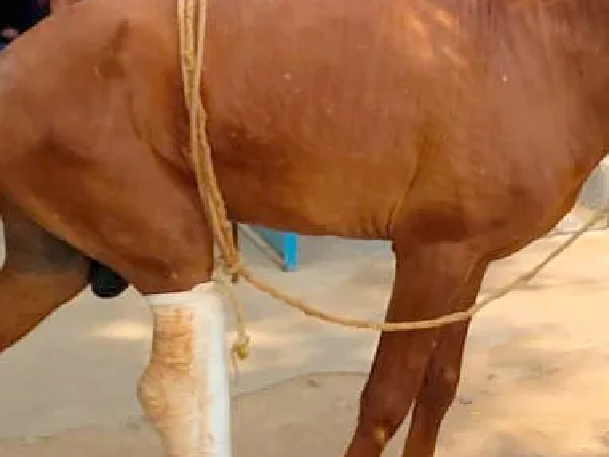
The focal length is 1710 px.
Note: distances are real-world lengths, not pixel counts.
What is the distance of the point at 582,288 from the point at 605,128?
258 centimetres

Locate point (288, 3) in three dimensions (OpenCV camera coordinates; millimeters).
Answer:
(-35, -490, 3740)

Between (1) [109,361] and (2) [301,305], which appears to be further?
(1) [109,361]

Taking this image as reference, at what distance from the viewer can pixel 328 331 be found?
5749 mm

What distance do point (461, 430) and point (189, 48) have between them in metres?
1.78

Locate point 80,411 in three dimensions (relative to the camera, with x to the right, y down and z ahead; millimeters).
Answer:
(-654, 536, 5062)

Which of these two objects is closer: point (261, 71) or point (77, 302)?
point (261, 71)

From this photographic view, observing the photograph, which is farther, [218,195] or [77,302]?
[77,302]

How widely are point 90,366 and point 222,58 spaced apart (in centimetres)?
199

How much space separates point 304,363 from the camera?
5.46m

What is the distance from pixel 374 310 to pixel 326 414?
1017mm

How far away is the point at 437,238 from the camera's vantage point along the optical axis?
12.2ft

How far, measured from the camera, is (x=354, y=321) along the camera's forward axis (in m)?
3.87

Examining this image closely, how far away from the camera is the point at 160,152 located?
3.71m

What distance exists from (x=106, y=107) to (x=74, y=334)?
2146 mm

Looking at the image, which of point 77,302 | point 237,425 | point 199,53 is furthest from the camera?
point 77,302

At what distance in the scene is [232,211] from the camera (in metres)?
3.82

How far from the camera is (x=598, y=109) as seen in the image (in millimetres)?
3746

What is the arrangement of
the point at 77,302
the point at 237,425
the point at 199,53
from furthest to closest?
1. the point at 77,302
2. the point at 237,425
3. the point at 199,53

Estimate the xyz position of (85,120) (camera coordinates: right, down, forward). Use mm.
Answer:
(-464, -229, 3669)

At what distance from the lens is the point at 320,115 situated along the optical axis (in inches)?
144

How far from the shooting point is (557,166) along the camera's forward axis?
12.1 feet

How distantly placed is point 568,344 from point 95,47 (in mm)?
2507
